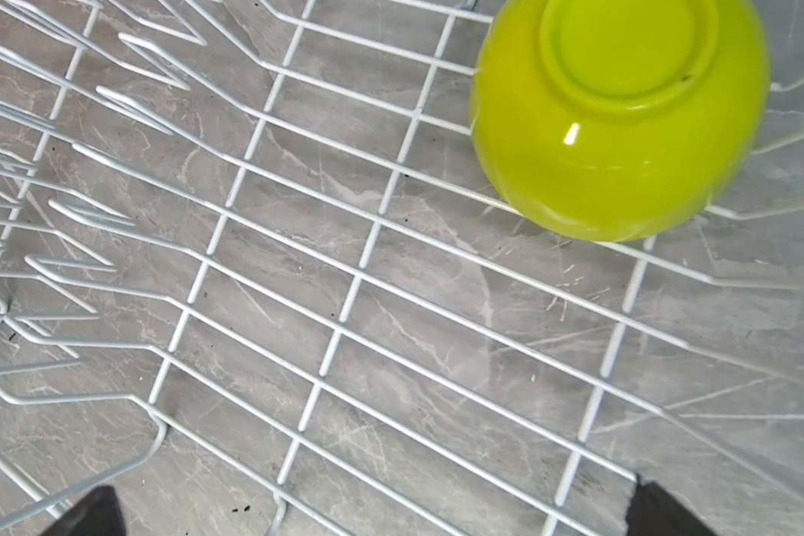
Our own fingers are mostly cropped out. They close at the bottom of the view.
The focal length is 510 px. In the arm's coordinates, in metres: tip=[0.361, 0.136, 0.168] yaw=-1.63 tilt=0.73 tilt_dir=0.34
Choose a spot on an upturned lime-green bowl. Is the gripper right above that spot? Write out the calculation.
Upturned lime-green bowl: at (619, 94)
Where the gripper would land: (476, 401)
Gap right in the image ≈ 0.059 m
Gap up in the image ≈ 0.099 m
Image right, in the arm's axes = (cos(yaw), sin(yaw)) = (cos(-1.63), sin(-1.63)) = (-0.059, -0.998)
Image up, in the arm's axes = (-sin(yaw), cos(yaw)) = (0.998, -0.059)
Move = gap right × image right + gap up × image up = 0.059 × (-0.059, -0.998) + 0.099 × (0.998, -0.059) = (0.095, -0.065) m
Target = tip + move = (0.361, 0.136) + (0.095, -0.065) = (0.456, 0.071) m
Length of the move = √(0.095² + (-0.065)²) = 0.115 m
Lined up (within 0.02 m)? 0.115 ≥ 0.02, so no
